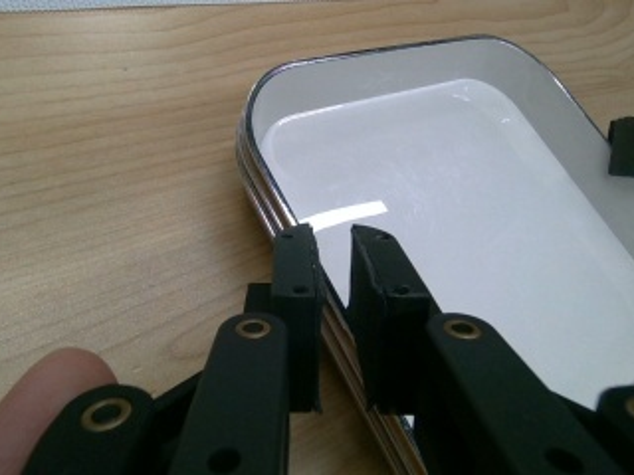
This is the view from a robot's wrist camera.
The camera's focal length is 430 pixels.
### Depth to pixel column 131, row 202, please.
13.0 cm

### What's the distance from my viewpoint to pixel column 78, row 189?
12.5 cm

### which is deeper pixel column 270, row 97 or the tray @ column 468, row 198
the tray @ column 468, row 198

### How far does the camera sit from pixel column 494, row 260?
16.7 cm

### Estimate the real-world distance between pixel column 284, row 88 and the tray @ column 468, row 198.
8.6 cm

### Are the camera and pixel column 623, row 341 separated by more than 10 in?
no

